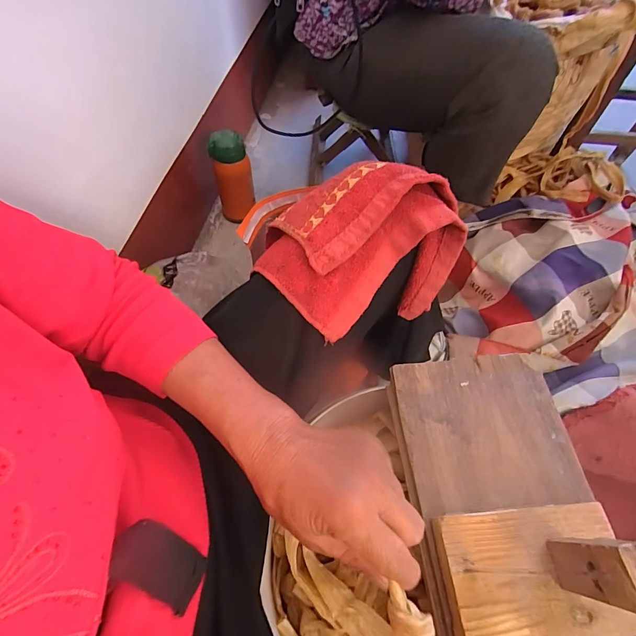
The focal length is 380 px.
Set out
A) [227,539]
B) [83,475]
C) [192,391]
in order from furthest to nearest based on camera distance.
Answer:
[227,539] > [192,391] > [83,475]

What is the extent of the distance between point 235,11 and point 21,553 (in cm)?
96.7

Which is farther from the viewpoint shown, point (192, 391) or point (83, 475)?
point (192, 391)

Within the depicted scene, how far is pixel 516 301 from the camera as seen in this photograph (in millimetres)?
648

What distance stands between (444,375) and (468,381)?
0.026 m

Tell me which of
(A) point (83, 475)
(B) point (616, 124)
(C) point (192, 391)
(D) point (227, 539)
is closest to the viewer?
(A) point (83, 475)

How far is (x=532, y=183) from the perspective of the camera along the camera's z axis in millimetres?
780

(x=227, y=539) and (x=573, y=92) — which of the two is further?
(x=573, y=92)

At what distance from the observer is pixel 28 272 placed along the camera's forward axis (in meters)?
0.224

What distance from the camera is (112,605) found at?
0.694ft

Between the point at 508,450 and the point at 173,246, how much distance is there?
70.1 centimetres

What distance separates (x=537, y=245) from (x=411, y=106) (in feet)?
1.059

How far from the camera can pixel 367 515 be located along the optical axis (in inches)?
8.75

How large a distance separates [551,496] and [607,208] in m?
0.619

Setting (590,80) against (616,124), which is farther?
(616,124)

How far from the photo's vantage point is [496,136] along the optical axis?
0.523 metres

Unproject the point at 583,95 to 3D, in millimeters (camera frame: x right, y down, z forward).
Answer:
(460, -385, 664)

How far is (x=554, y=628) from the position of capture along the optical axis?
28.3 cm

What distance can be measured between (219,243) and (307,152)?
373 millimetres

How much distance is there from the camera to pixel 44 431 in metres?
0.200

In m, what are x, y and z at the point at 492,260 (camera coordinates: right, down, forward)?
(0.312, -0.103, 0.686)

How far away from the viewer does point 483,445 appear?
1.188 ft

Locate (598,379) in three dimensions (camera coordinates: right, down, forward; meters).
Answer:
(0.427, 0.094, 0.583)
